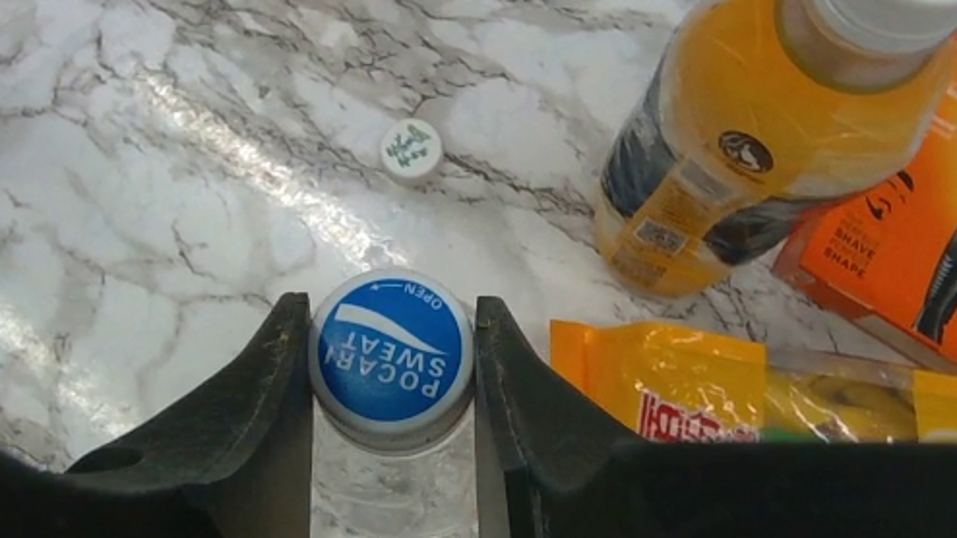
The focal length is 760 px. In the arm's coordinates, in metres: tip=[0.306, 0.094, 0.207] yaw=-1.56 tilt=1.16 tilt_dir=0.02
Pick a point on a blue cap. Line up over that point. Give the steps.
Blue cap: pixel (392, 347)
Where the gripper would land: (400, 315)
Gap right in the picture ≈ 0.000 m
Gap up in the picture ≈ -0.009 m
Picture right, in the arm's axes = (cos(yaw), sin(yaw)) = (cos(-1.56), sin(-1.56)) = (0.011, -1.000)
Picture up, in the arm's axes = (-sin(yaw), cos(yaw)) = (1.000, 0.011)
Move = gap right · picture right + gap up · picture up = 0.000 · (0.011, -1.000) + (-0.009) · (1.000, 0.011) = (-0.009, 0.000) m
Goal = tip + move = (0.306, 0.094) + (-0.009, 0.000) = (0.297, 0.094) m
Length of the move = √((-0.009)² + 0.000²) = 0.009 m
Lined up already (within 0.02 m)? 0.009 < 0.02, so yes
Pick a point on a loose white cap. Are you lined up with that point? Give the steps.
Loose white cap: pixel (411, 148)
Where the gripper would land: (400, 315)
Gap right in the picture ≈ -0.008 m
Gap up in the picture ≈ 0.105 m
Picture right, in the arm's axes = (cos(yaw), sin(yaw)) = (cos(-1.56), sin(-1.56)) = (0.011, -1.000)
Picture up, in the arm's axes = (-sin(yaw), cos(yaw)) = (1.000, 0.011)
Move = gap right · picture right + gap up · picture up = -0.008 · (0.011, -1.000) + 0.105 · (1.000, 0.011) = (0.105, 0.009) m
Goal = tip + move = (0.306, 0.094) + (0.105, 0.009) = (0.411, 0.103) m
Length of the move = √(0.105² + 0.009²) = 0.105 m
Lined up (within 0.02 m)? 0.105 ≥ 0.02, so no
